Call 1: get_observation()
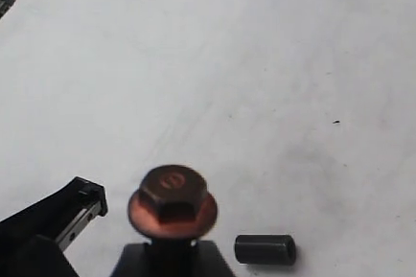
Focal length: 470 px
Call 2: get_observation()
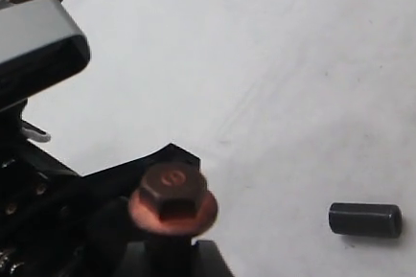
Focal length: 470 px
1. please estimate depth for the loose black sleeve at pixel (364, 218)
Close to 25.0 cm.
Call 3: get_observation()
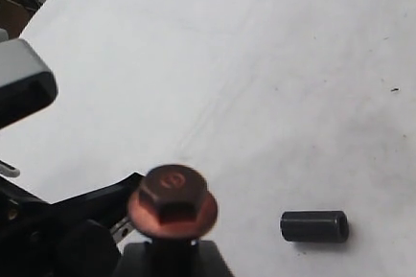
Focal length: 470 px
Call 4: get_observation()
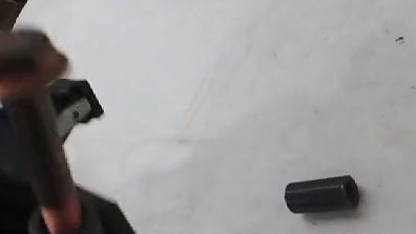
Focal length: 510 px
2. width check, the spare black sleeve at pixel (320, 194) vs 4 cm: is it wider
No.
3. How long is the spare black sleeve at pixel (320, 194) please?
Around 3.8 cm long.
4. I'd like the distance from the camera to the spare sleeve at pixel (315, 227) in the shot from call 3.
Maybe 26.1 cm.
